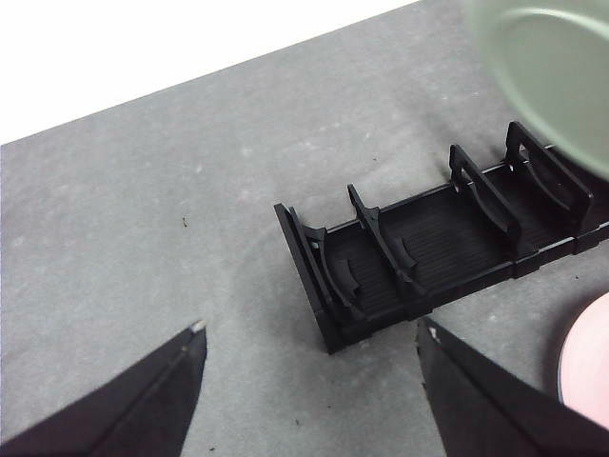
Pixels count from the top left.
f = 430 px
Operator: how much to move the arm left or right and up or down so it lines up with the pink plate near (x=584, y=357)
Robot: Adjust 8.5 inches right and 5.8 inches down.
Operator: Along the direction of approach, how far does the black rack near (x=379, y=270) lie ahead of the tips?
Robot: 10.8 inches forward.
Operator: Work out how much the end effector should move sideways and vertically to point at the green plate near (x=544, y=48).
Robot: Slide 4.8 inches right and 3.2 inches up.
Operator: How much further along its pointing direction must the tool tip go to reach the level of the pink plate near (x=584, y=357)?
Robot: Roughly 7.2 inches.
Operator: would 2.9 inches of forward travel leave the gripper short of the green plate near (x=544, y=48)
(Y/N)
Robot: Y
Operator: Estimate how far the black rack sits to the left or right of the gripper tips.
Robot: Roughly 2.5 inches right.
